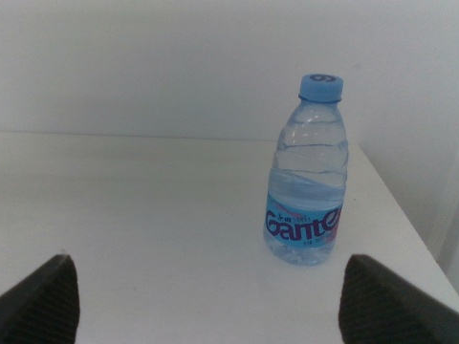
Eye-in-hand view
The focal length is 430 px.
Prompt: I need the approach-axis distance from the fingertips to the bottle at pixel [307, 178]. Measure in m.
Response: 0.231 m

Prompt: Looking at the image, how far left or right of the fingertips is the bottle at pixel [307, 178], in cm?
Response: right 9.2 cm

